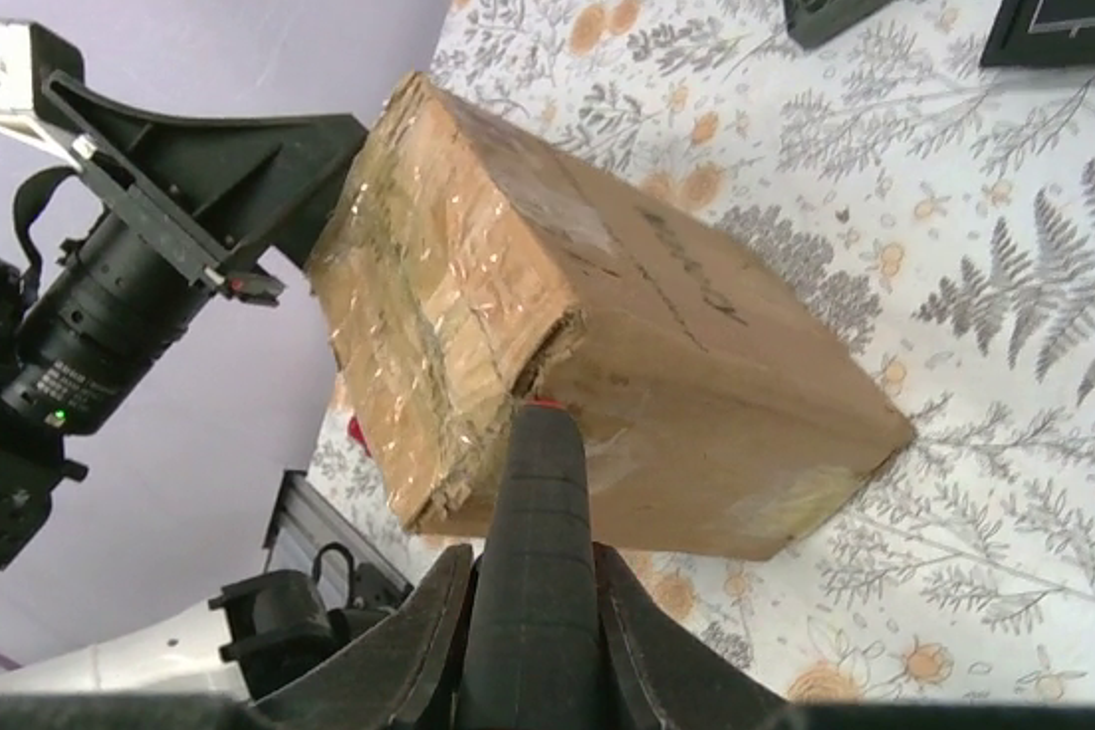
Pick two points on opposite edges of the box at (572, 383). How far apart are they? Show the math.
True span ≈ 26.5 cm
Edges: (316, 250), (826, 516)
Apparent span = √((826 - 316)² + (516 - 250)²) = 575 px
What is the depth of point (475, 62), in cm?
70.9
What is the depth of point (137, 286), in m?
0.342
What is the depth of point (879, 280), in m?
0.381
